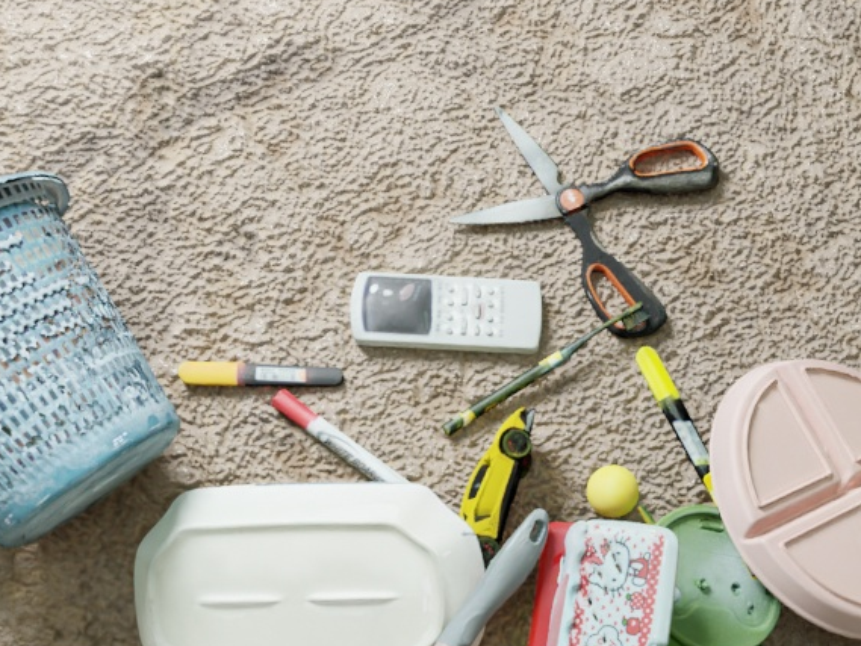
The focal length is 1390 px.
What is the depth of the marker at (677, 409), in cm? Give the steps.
Edges: (638, 350), (710, 481)
Actual size across the view ≈ 11.8 cm
Size in the image = √((710 - 638)² + (481 - 350)²) = 149 px
Depth = focal length · actual size / size in the image = 1390 · 11.8 / 149 = 110.1 cm
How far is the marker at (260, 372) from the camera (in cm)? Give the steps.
Edges: (177, 374), (343, 374)
Actual size across the view ≈ 12.8 cm
Size in the image = 343 - 177 = 166 px
Depth = focal length · actual size / size in the image = 1390 · 12.8 / 166 = 107.2 cm
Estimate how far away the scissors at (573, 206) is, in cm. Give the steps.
Edges: (494, 109), (711, 186)
Actual size across the view ≈ 18.6 cm
Size in the image = √((711 - 494)² + (186 - 109)²) = 230 px
Depth = focal length · actual size / size in the image = 1390 · 18.6 / 230 = 112.4 cm
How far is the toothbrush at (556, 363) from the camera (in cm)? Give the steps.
Edges: (441, 430), (643, 310)
Actual size across the view ≈ 18.4 cm
Size in the image = √((643 - 441)² + (430 - 310)²) = 235 px
Depth = focal length · actual size / size in the image = 1390 · 18.4 / 235 = 108.8 cm
